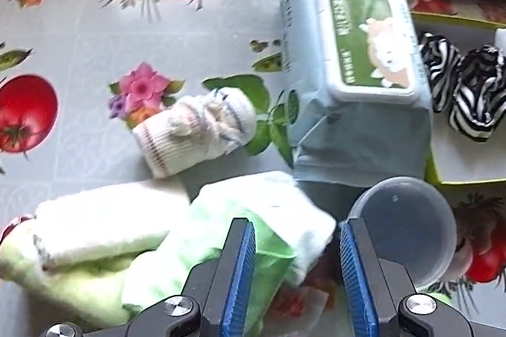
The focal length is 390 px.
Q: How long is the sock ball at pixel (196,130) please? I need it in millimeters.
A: 78 mm.
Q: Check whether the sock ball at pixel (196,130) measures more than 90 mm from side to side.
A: No.
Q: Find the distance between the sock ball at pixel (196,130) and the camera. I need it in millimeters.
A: 240 mm.
